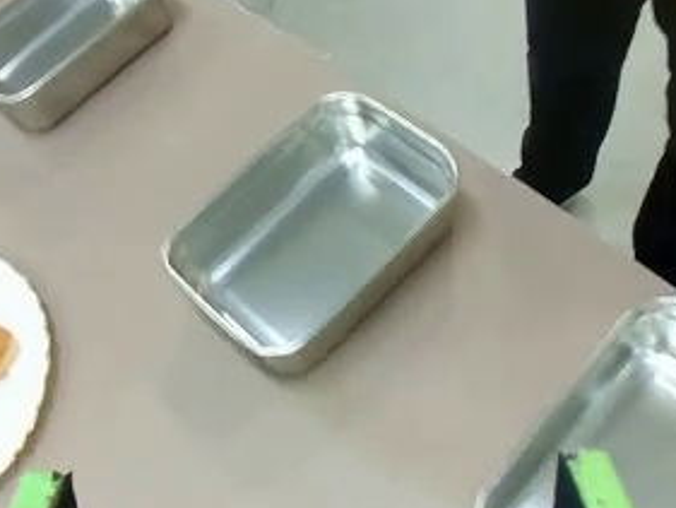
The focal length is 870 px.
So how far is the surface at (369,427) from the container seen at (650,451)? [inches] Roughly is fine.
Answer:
Close to 7 inches.
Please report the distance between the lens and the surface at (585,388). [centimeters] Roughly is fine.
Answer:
It's about 49 centimeters away.
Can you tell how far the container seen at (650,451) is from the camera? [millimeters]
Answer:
Around 497 millimeters.
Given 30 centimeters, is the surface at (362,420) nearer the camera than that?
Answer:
no
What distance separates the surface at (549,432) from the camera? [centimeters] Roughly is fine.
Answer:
Roughly 48 centimeters.
